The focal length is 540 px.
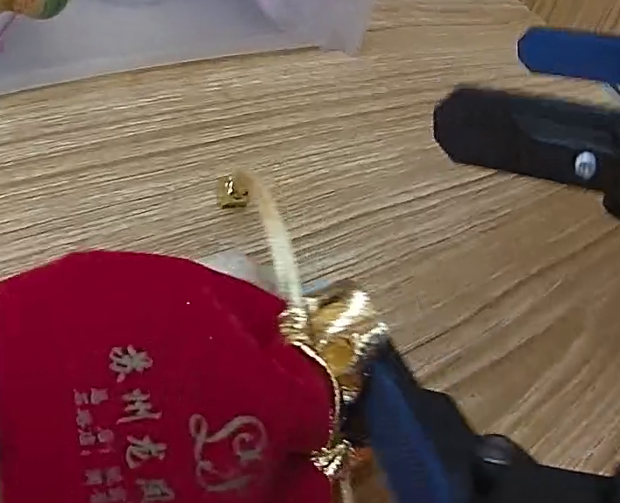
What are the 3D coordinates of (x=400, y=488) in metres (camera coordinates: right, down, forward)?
(0.017, 0.041, 0.087)

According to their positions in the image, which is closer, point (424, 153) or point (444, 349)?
point (444, 349)

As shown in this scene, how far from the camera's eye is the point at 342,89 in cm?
22.6

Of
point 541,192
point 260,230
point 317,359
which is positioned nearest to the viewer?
point 317,359

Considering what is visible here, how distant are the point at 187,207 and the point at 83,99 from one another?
0.062m

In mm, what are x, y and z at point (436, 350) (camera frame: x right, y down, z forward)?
(38, 29, 157)

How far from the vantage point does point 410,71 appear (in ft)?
0.830

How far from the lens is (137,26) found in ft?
0.575

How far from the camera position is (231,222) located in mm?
163

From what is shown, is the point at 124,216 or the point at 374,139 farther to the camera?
the point at 374,139

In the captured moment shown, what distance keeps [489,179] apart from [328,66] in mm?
87

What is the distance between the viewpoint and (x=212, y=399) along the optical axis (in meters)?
0.088

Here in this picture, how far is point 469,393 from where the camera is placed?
15.1 cm

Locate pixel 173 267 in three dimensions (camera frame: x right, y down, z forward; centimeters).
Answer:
(-2.6, 0.3, 10.0)

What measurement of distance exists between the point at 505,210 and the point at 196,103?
5.06 inches

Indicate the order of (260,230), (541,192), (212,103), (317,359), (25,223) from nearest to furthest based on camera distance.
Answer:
(317,359) → (25,223) → (260,230) → (212,103) → (541,192)

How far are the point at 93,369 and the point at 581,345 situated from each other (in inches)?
6.46

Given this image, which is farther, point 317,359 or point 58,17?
point 58,17

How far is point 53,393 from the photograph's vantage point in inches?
3.31

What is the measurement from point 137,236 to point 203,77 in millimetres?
85

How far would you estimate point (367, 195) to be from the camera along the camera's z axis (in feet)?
0.617

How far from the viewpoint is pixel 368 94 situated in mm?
229

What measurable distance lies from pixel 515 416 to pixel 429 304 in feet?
0.148
